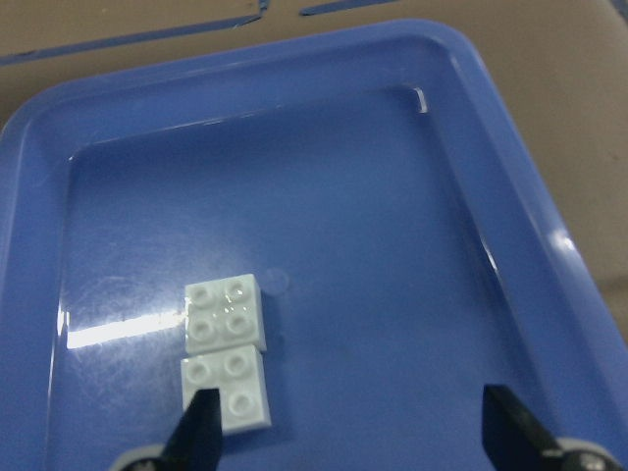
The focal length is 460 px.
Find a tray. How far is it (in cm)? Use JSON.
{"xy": [349, 167], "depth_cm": 25.9}
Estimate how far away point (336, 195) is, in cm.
25.1
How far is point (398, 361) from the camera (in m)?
0.21
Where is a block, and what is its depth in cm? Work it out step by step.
Location: (234, 370)
Edges: (218, 351), (230, 434)
Span in the image = sqrt((230 - 218)^2 + (434 - 351)^2) = 84 px
Actual span ≈ 3.3 cm
Depth = focal length * actual span / span in the image = 460 * 3.3 / 84 = 18.1 cm
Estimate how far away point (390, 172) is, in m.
0.26
